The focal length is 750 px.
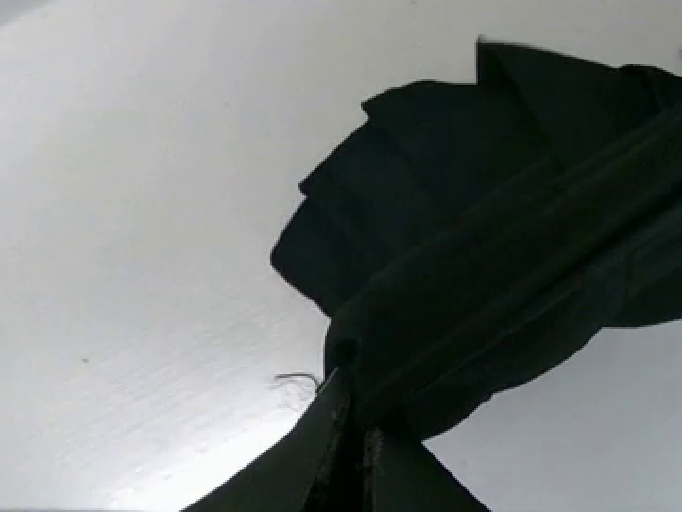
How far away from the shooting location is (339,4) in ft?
1.480

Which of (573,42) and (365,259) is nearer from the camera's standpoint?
(365,259)

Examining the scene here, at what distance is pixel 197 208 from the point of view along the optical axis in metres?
0.433

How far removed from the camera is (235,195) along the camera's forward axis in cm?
43.3

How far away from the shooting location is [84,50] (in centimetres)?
45.6

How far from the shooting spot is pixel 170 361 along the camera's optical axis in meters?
0.418

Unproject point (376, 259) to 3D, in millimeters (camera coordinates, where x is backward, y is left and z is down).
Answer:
(-405, -20, 2)

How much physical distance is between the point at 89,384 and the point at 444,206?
22.0cm

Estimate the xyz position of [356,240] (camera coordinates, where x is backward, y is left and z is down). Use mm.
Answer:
(-412, -9, -8)

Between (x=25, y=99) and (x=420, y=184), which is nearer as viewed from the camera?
(x=420, y=184)

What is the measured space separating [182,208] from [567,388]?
240 mm

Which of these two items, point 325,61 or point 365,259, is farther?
point 325,61

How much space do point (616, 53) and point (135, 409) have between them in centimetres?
34.5

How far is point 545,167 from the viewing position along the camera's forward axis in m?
0.405

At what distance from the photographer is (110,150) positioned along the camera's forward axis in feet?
1.453

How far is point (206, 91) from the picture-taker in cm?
44.6

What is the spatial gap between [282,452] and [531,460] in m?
0.330
